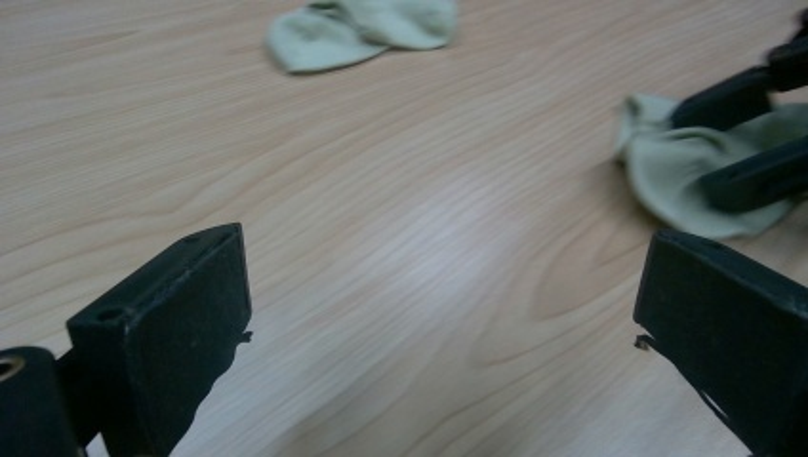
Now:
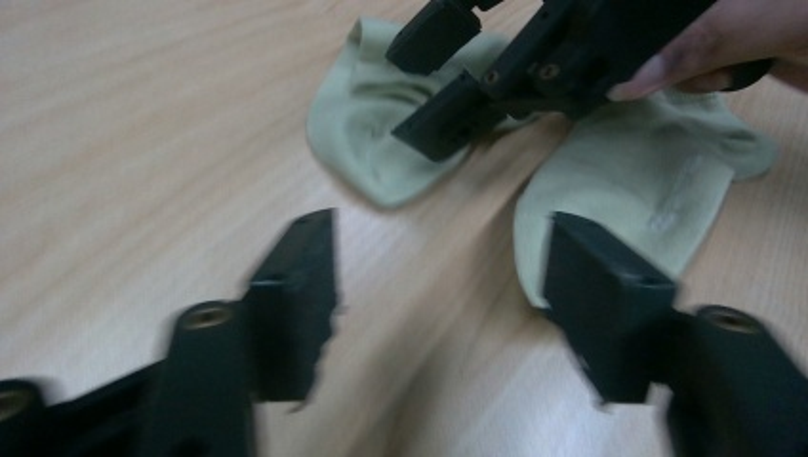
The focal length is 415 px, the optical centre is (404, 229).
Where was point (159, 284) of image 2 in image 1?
[365, 167]
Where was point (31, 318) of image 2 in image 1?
[283, 173]
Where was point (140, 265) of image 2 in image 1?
[352, 154]
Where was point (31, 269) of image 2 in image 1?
[282, 146]
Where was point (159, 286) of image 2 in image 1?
[365, 168]
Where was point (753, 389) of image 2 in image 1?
on the gripper
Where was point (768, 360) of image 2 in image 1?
on the gripper
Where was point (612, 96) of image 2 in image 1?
moved
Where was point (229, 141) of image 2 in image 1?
[411, 92]
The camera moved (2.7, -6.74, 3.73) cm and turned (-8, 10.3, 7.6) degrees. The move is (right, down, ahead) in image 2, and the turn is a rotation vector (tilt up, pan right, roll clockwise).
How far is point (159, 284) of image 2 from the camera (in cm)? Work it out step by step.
In image 1: (365, 167)
Lens distortion: small
Corrected for the turn = (365, 167) rotated by (8, -10.3, -7.6) degrees = (273, 114)
Parallax in y = 114 - 284 = -170 px
Pixels from centre = 114 - 229 = -115 px
Depth = (focal length · move down - pixels from centre · move ahead) / parallax = (415 · (-6.74) - (-115) · 3.73) / (-170) = (-2797.1 - (-428.95)) / (-170) = -2368.15 / (-170) = 13.9 cm
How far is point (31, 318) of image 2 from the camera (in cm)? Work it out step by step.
In image 1: (283, 173)
Lens distortion: small
Corrected for the turn = (283, 173) rotated by (8, -10.3, -7.6) degrees = (181, 130)
Parallax in y = 130 - 318 = -188 px
Pixels from centre = 130 - 229 = -99 px
Depth = (focal length · move down - pixels from centre · move ahead) / parallax = (415 · (-6.74) - (-99) · 3.73) / (-188) = (-2797.1 - (-369.27)) / (-188) = -2427.83 / (-188) = 12.9 cm
